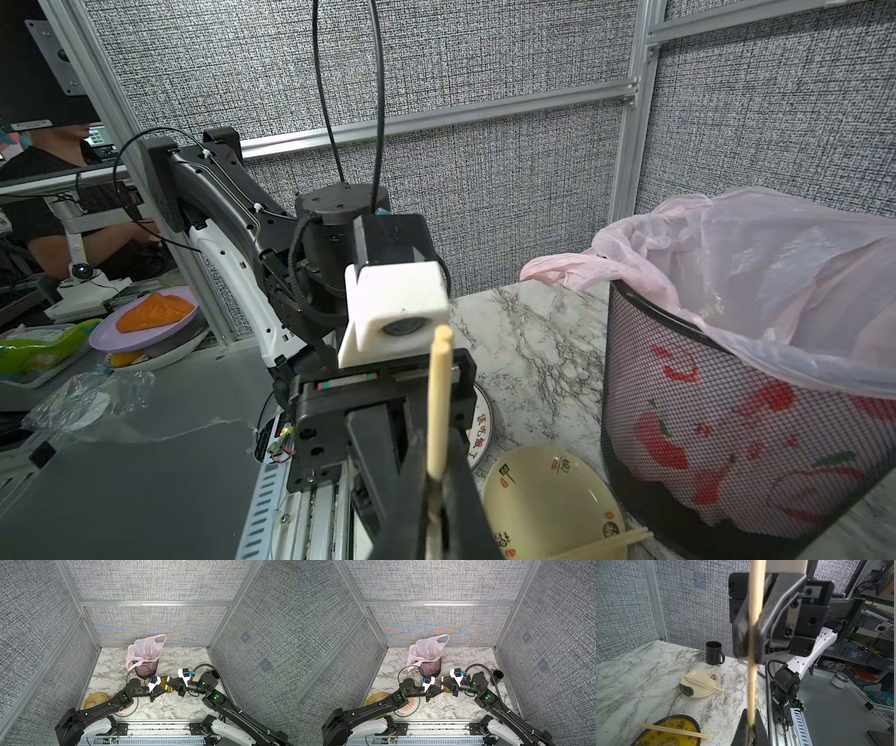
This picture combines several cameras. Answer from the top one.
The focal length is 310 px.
**Question:** I need the distance from the fingertips to the cream bowl at [548, 495]. Measure in cm. Roughly is fine.
**Answer:** 38 cm

